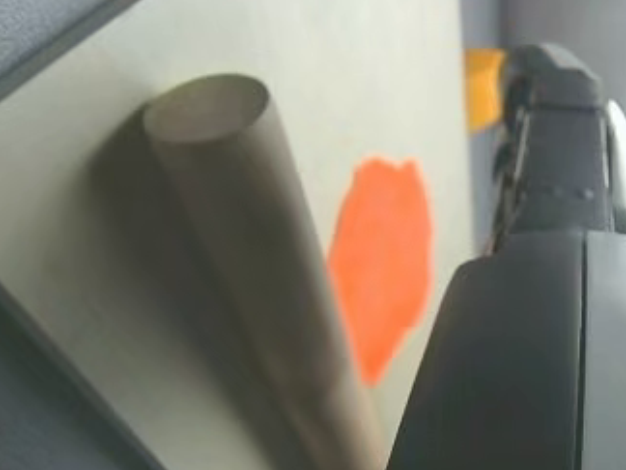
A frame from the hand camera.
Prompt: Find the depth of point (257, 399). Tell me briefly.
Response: Point (257, 399) has a depth from the camera of 0.200 m.

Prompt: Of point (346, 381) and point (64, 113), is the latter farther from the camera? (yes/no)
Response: no

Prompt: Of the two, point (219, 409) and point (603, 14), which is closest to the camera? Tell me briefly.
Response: Looking at point (219, 409) and point (603, 14), what sits nearer the lens is point (219, 409).

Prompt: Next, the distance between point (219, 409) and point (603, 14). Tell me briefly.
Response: distance from point (219, 409) to point (603, 14) is roughly 0.306 m

